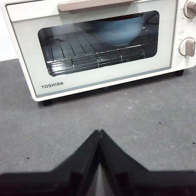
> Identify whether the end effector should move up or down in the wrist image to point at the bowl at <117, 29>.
Up.
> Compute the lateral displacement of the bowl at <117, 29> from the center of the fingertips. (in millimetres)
Right by 33 mm.
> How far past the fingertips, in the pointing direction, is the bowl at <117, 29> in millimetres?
Approximately 259 mm.
